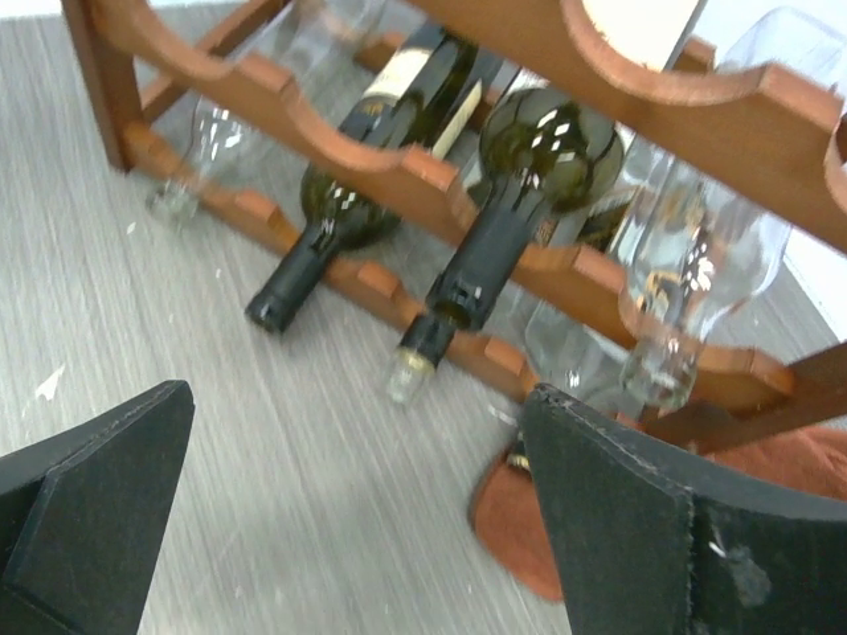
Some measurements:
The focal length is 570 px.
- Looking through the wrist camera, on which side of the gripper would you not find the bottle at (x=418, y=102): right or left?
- Left
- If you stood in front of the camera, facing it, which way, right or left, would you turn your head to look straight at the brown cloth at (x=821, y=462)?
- Left
